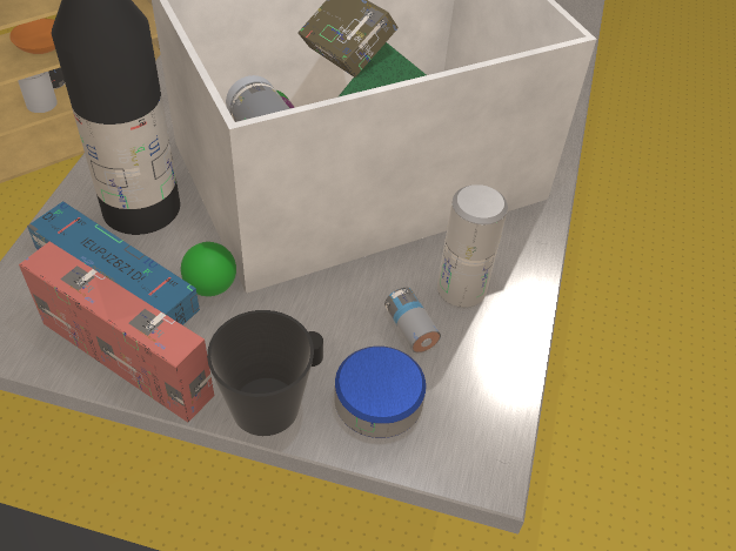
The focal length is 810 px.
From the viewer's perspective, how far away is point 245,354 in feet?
2.466

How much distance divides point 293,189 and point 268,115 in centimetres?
9.2

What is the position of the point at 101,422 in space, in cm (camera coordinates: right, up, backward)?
(-57.6, -31.8, -174.9)

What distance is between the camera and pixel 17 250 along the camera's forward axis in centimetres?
87.6

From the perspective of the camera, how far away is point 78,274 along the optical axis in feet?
2.427

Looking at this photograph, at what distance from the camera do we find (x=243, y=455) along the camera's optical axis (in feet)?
2.483

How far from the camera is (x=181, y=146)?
964mm

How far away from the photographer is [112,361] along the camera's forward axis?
0.764 meters

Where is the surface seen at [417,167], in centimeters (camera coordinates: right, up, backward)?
(5.1, 11.0, -82.7)

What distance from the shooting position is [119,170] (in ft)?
2.717

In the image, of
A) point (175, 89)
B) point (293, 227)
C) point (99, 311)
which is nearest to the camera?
point (99, 311)

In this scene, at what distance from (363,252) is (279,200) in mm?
148

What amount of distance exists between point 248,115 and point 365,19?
15.6cm

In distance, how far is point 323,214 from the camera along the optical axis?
817mm

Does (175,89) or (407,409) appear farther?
(175,89)

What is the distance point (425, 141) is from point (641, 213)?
63.66 inches

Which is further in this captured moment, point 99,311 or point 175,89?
point 175,89
